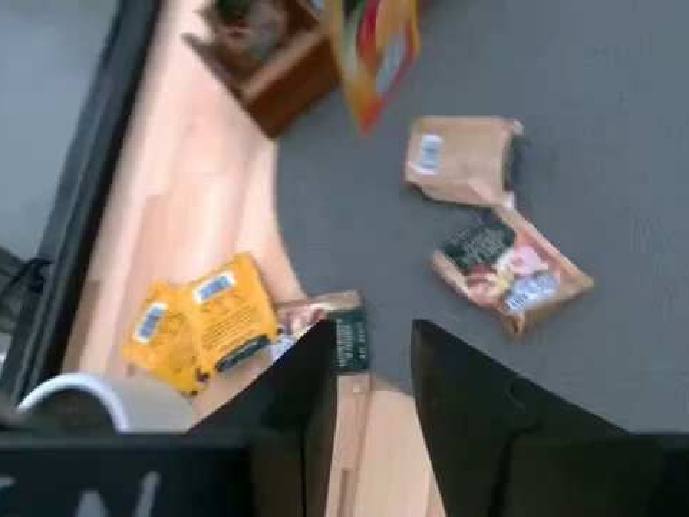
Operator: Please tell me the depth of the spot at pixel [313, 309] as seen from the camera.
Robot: 316 millimetres
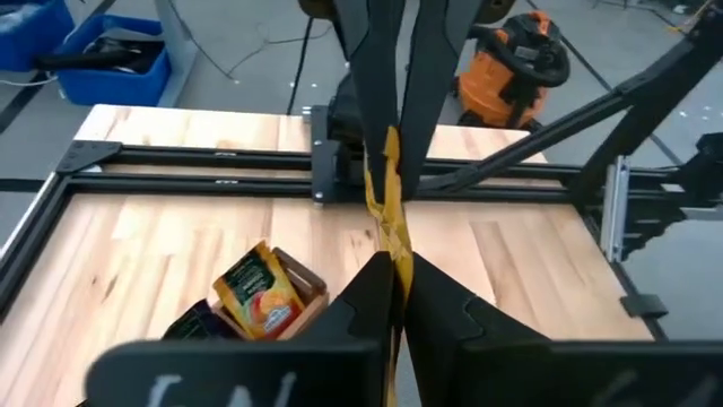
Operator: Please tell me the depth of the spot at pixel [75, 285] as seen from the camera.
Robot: 386 millimetres
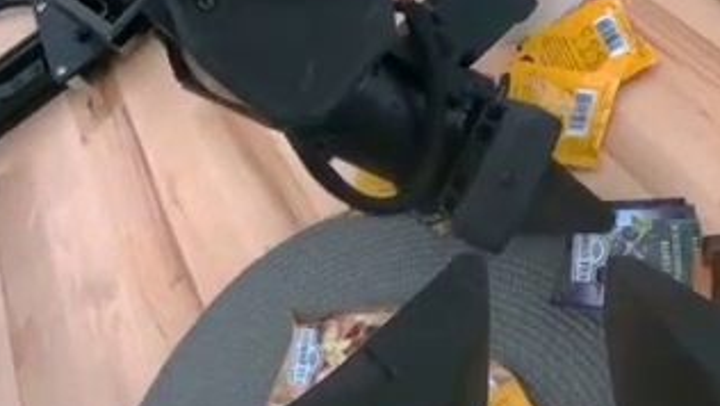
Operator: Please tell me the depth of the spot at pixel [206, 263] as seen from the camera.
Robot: 509 millimetres
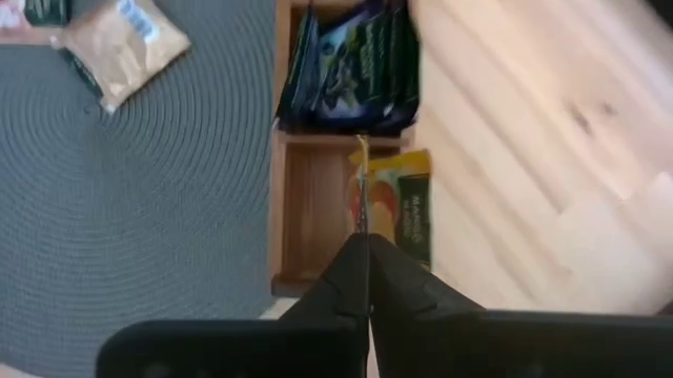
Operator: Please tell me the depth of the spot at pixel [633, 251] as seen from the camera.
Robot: 228 millimetres
